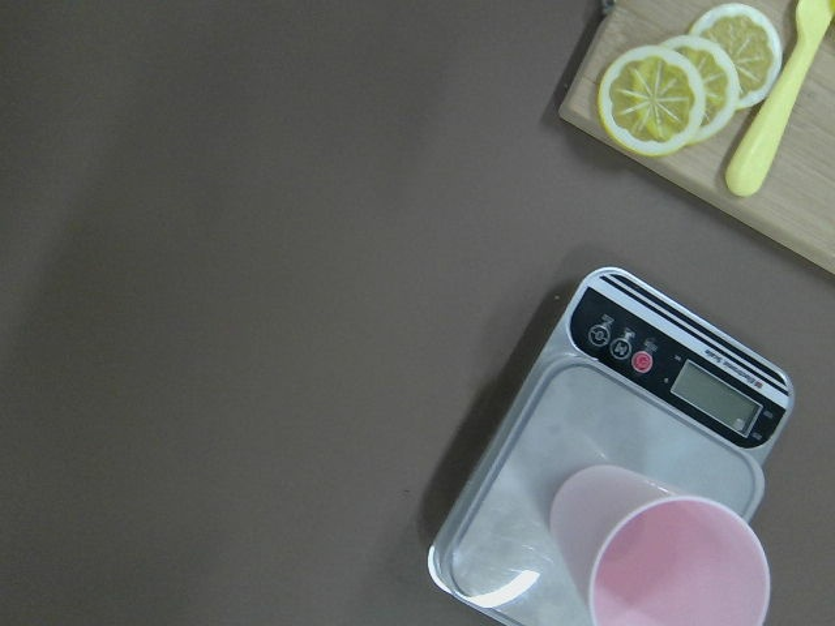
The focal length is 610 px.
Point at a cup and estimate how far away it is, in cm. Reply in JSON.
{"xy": [656, 554], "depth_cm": 30.4}
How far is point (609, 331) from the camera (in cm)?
33.7
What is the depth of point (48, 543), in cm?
33.0
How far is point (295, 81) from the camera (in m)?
0.33
